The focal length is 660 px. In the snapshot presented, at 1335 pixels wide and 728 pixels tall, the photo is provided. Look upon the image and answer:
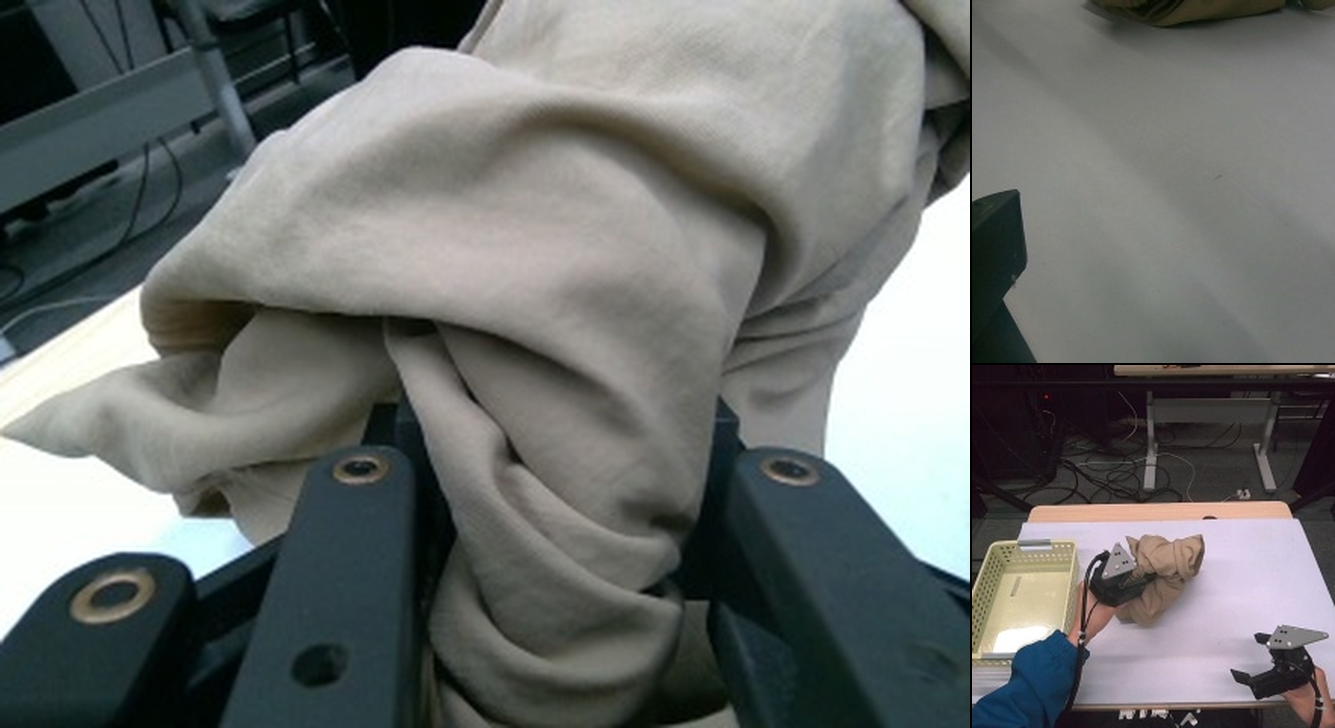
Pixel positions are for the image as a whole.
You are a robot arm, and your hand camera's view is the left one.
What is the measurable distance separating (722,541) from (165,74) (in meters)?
1.854

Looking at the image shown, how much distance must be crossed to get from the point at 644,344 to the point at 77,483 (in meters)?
0.322

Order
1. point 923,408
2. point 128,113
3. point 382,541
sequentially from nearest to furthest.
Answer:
point 382,541, point 923,408, point 128,113

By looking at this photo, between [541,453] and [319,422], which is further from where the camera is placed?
[319,422]

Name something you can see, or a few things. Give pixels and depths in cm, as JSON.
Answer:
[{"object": "beige cloth", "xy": [562, 274], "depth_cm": 7.4}]

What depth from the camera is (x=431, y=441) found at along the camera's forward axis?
80 mm

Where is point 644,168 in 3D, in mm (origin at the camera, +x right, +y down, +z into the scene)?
(19, -23, 78)

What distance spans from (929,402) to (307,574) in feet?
0.988

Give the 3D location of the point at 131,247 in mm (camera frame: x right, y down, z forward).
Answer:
(-915, -302, 1706)

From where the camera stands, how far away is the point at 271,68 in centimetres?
213.2

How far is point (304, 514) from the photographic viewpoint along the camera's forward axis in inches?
2.71

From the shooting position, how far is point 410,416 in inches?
3.36

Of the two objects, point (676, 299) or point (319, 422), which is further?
point (319, 422)

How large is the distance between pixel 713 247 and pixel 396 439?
0.046m

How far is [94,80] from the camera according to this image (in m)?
1.704

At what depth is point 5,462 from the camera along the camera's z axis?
1.076 ft

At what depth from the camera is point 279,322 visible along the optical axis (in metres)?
0.097

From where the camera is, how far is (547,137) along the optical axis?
3.06 inches
